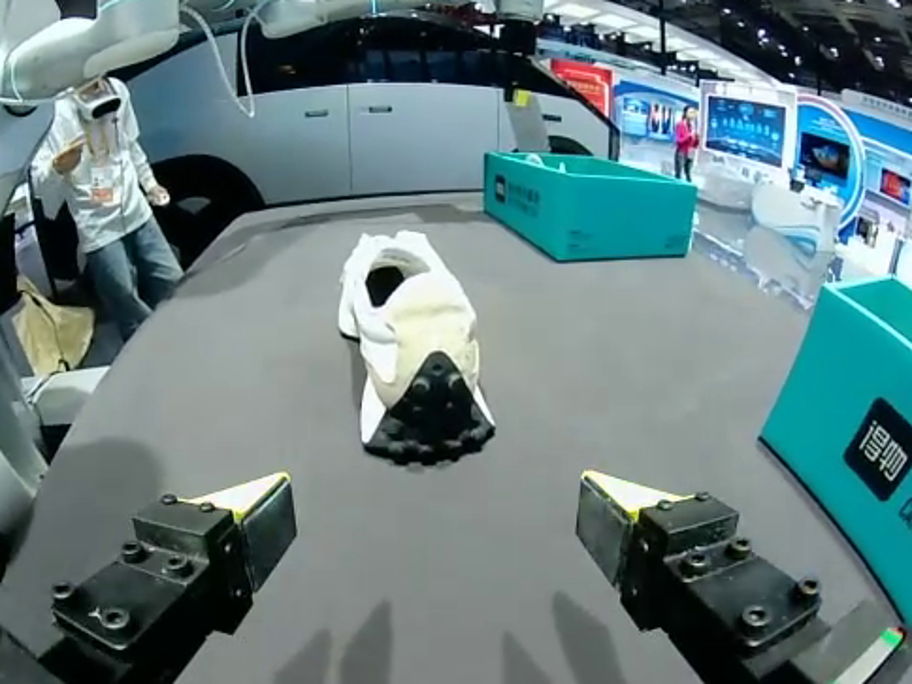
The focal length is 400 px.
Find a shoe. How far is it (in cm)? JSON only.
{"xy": [415, 347], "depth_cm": 22.2}
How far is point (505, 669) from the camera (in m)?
0.137
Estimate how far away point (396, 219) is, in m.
0.835
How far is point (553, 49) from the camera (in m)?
4.449
